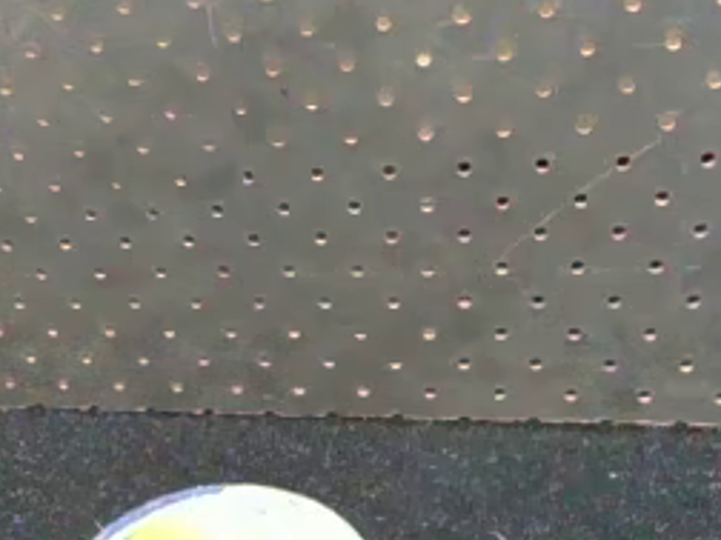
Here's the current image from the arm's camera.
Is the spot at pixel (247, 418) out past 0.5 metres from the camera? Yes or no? no
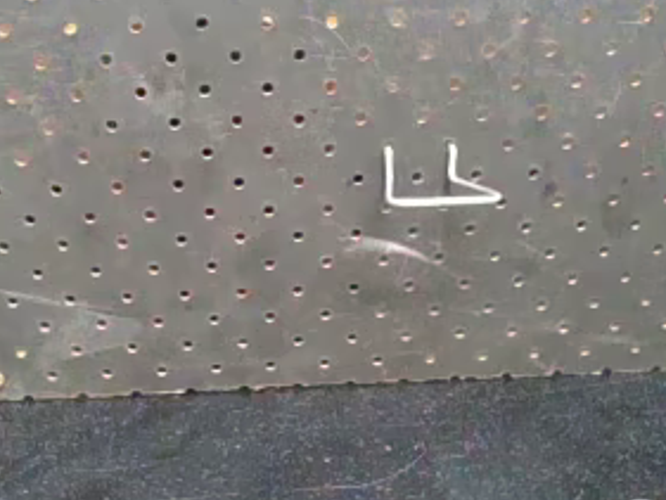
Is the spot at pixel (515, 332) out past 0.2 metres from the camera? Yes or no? yes
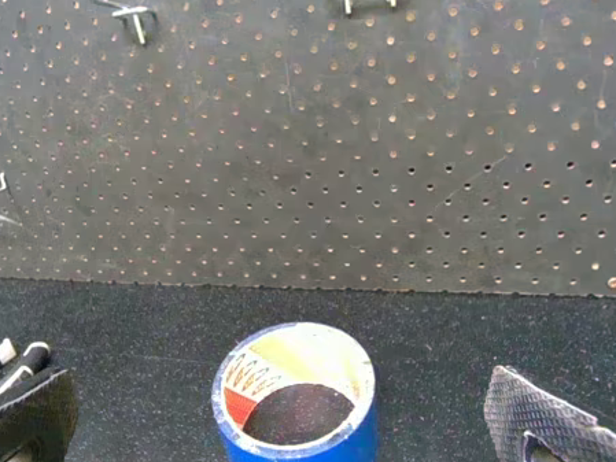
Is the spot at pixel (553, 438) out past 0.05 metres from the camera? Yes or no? yes
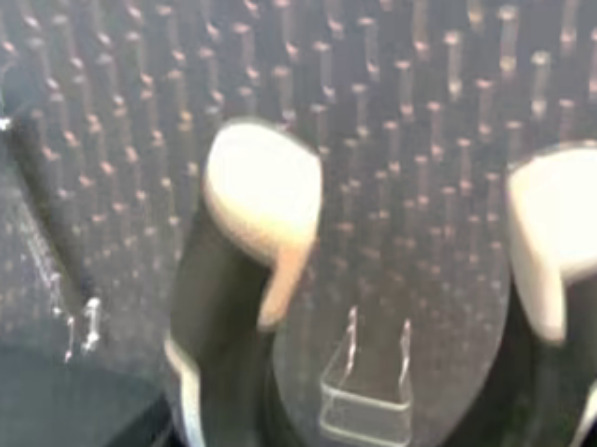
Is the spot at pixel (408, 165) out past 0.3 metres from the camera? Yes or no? no
